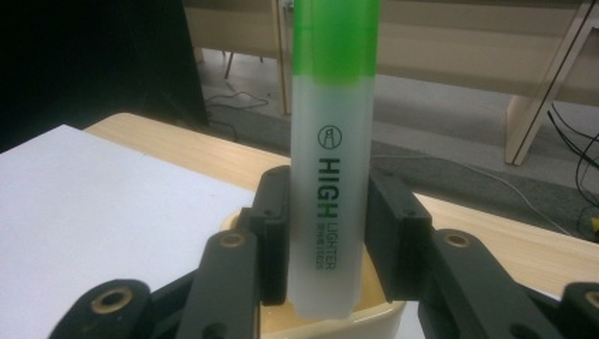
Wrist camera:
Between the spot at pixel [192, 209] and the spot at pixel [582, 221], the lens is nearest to the spot at pixel [192, 209].
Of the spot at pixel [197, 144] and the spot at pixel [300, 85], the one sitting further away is the spot at pixel [197, 144].
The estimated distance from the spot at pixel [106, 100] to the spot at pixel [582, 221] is 1868 millimeters.
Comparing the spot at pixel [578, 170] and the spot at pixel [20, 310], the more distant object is the spot at pixel [578, 170].
